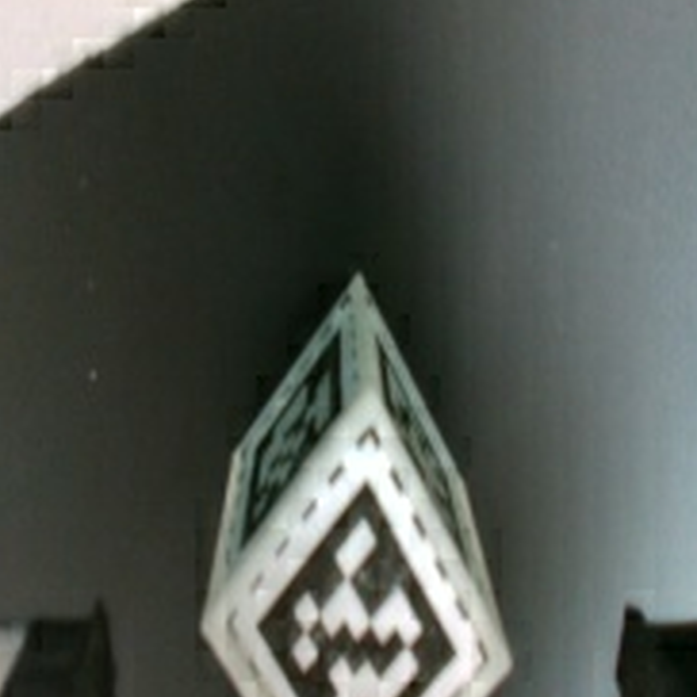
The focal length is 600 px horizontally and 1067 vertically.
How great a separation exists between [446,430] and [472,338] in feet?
0.035

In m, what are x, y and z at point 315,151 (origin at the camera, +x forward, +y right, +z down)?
(0.101, -0.005, -0.019)

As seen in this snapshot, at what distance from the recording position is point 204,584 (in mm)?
116

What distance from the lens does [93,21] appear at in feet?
0.312

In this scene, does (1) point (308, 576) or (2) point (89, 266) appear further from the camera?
(2) point (89, 266)

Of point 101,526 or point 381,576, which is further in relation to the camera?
point 101,526

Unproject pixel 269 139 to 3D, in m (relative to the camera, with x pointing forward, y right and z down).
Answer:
(0.100, -0.013, -0.020)

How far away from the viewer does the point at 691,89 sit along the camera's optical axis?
0.331 ft

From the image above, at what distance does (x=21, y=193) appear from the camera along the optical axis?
0.329 feet

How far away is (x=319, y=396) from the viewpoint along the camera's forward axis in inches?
3.58

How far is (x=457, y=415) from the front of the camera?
11.1cm

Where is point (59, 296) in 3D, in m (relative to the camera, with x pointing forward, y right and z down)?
(0.104, -0.050, -0.005)

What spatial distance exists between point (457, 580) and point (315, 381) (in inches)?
1.15

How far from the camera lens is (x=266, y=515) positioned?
8.4 centimetres

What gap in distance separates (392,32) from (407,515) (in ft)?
0.147

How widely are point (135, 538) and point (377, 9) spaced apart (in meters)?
0.070

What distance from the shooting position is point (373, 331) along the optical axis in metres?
0.098

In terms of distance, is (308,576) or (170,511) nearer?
(308,576)

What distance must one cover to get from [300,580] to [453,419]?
0.041 metres

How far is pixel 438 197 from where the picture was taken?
10.3cm
